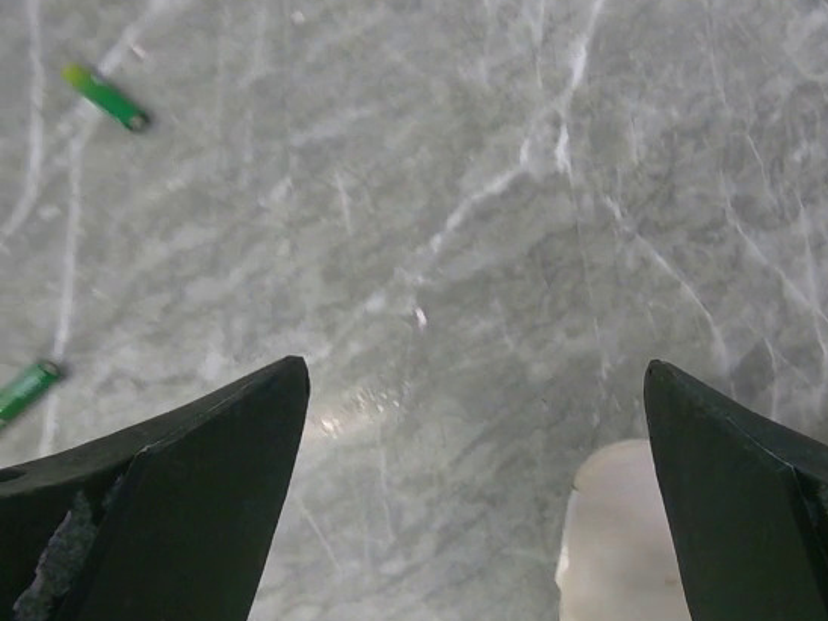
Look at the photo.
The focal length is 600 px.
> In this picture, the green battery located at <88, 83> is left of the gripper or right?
Left
